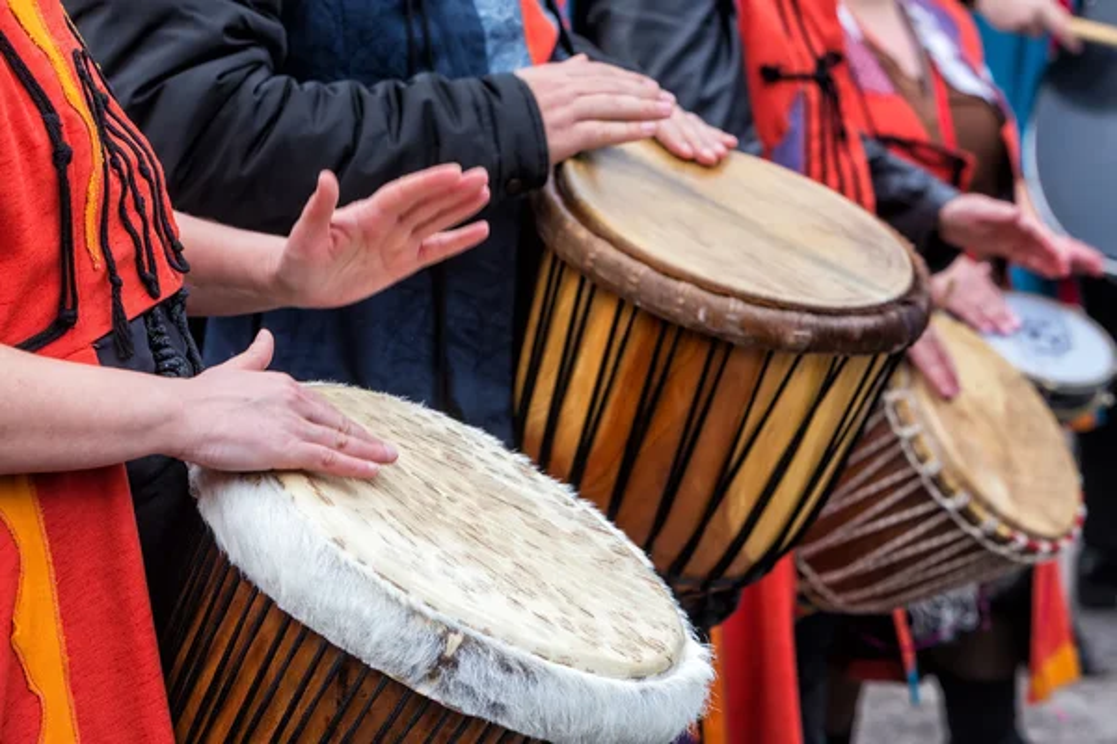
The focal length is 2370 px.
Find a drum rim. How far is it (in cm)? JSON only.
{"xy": [734, 311], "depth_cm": 194.3}
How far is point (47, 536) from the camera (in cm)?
153.1
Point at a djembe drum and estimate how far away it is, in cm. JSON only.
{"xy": [706, 352], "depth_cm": 198.6}
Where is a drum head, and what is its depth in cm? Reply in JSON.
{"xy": [738, 229], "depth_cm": 209.2}
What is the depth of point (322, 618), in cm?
152.8
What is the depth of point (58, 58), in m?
1.59
